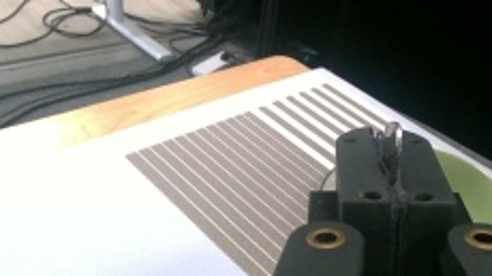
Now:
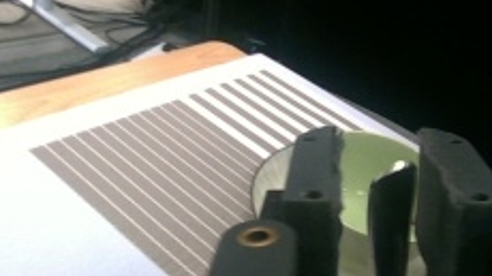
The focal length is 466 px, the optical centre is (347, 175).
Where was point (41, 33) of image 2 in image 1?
[112, 42]
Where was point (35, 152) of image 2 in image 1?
[130, 159]
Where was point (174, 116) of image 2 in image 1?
[246, 127]
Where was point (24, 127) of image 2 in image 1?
[116, 136]
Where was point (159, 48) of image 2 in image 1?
[218, 56]
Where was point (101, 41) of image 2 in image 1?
[165, 50]
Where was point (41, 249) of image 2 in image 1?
[138, 245]
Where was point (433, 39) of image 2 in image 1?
[486, 50]
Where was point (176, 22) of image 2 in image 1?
[234, 32]
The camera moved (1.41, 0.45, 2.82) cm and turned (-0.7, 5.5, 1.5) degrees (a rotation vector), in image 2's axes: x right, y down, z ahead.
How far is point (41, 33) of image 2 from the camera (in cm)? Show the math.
Match in image 1: (112, 42)
Lens distortion: small
With the camera's turn undone = (112, 42) rotated by (0.7, -5.5, -1.5) degrees = (48, 35)
Shift in x = 48 - 41 = 7 px, too small to triangulate
Depth ~ 171.4 cm
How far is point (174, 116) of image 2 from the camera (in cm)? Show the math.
Match in image 1: (246, 127)
Lens distortion: small
With the camera's turn undone = (246, 127) rotated by (0.7, -5.5, -1.5) degrees = (197, 123)
Shift in x = 197 - 174 = 23 px
Pixels from centre = 197 - 347 = -150 px
Depth = (focal length * move right - pixels from centre * move ahead) / shift = (466 * 1.41 - (-150) * 2.82) / 23 = (657.06 - (-423)) / 23 = 1080.06 / 23 = 47.0 cm
